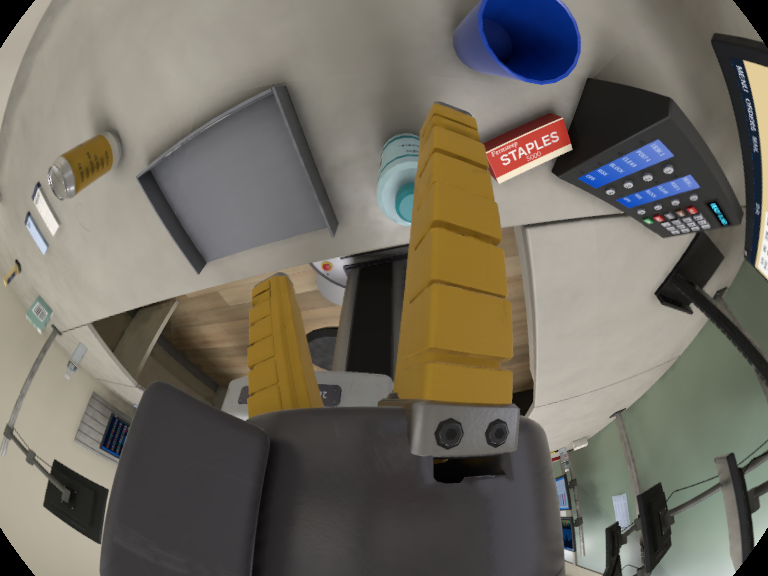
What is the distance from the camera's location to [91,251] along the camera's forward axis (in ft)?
1.212

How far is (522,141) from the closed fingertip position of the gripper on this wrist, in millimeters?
221

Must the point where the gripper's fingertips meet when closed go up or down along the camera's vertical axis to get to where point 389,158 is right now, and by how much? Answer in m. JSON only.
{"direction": "up", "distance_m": 0.091}

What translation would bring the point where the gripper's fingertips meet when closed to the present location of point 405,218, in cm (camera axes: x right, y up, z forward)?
(1.1, 3.4, 5.0)

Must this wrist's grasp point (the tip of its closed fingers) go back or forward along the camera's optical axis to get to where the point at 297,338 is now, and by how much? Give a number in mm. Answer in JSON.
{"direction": "back", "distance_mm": 33}

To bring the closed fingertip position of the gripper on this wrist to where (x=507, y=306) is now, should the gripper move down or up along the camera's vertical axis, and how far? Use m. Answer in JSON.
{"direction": "down", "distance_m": 0.020}

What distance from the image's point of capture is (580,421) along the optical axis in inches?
41.62

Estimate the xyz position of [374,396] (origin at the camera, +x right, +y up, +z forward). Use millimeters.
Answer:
(-13, -146, 347)

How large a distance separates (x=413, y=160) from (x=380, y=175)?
1.22 inches

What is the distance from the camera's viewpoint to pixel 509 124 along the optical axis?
0.248m

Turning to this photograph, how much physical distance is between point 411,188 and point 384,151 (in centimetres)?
9.7

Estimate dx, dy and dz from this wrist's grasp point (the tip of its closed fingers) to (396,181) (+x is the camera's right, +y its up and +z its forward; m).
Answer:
(0.005, 0.062, 0.049)

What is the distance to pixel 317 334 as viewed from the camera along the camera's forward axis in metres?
1.001

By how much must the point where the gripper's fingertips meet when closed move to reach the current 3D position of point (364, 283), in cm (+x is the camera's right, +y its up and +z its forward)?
(-7.1, -0.1, 79.6)

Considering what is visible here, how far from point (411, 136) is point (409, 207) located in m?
0.119

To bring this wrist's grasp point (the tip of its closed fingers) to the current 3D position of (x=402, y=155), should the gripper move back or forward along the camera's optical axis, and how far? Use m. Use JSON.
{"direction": "forward", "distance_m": 0.056}

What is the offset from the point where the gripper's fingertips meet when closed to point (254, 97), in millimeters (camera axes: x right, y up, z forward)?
(-134, 174, 64)

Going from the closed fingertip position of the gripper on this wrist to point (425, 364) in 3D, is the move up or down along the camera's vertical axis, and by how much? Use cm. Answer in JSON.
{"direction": "down", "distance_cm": 2.8}

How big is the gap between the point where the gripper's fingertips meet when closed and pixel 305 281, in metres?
1.354

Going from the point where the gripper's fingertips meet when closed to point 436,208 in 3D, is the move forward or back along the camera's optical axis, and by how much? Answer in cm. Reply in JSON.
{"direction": "back", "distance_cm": 8.6}
